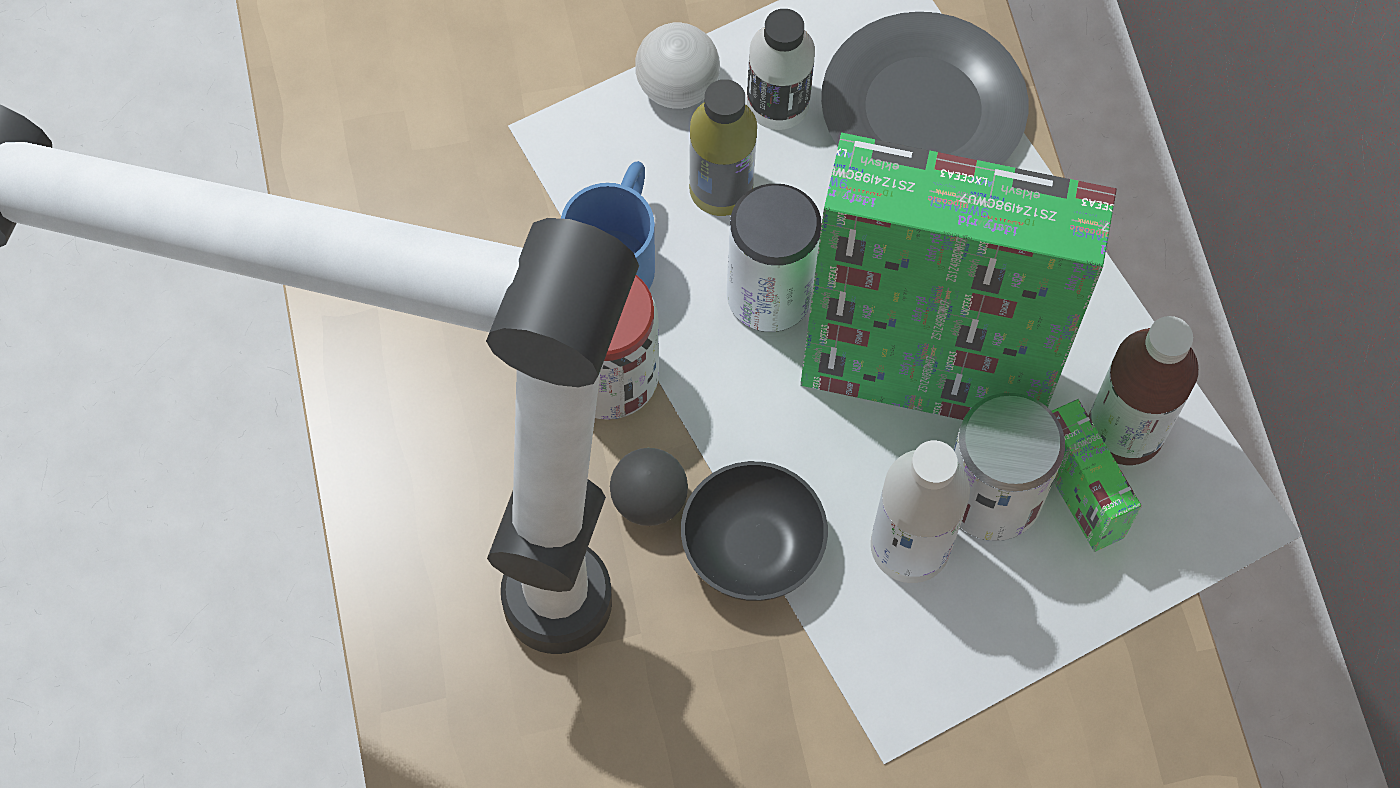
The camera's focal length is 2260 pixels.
### How much greater is the camera distance to point (204, 445) than to the box seen at (1093, 481)? Give it in m.
0.77

### Give the 3D distance separating the box seen at (1093, 481) and point (805, 513). Give it in m.
0.21

### The bowl seen at (754, 530) is how far from the can seen at (1008, 463)? Give it in m.
0.20

### Which sits in front relative to the camera, the bowl seen at (754, 530) or point (174, 217)?
point (174, 217)

### Between the bottle seen at (722, 148) and point (1161, 80), which is further from where the shot was taken?
point (1161, 80)

### what depth is the can seen at (1008, 463) at
Give it in m.
1.56

### Tell me the distance from the viewpoint to point (848, 246). Give it in m.
1.48

